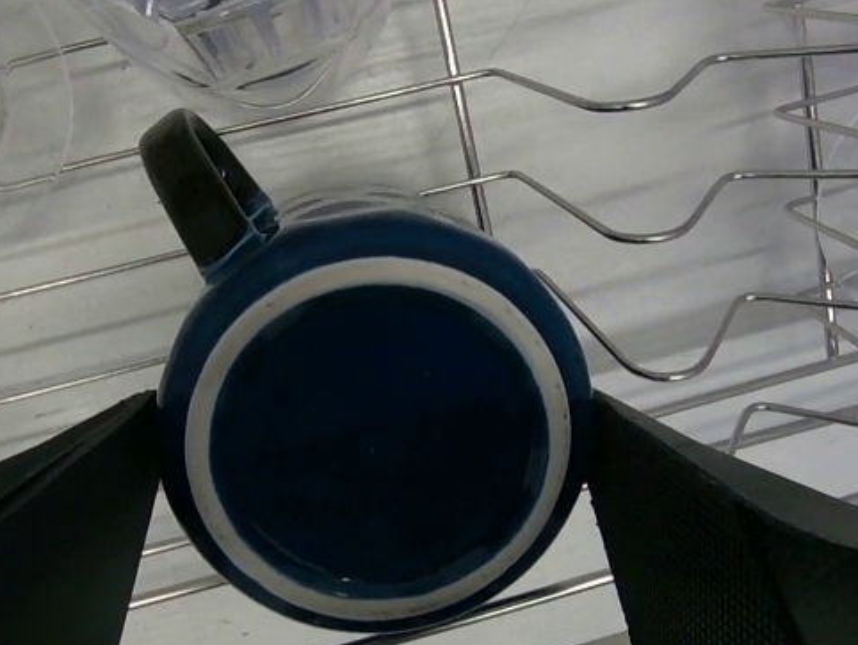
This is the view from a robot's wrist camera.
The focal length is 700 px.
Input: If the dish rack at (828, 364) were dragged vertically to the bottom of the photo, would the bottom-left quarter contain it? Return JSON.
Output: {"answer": "no"}
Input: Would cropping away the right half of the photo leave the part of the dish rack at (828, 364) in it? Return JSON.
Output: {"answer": "no"}
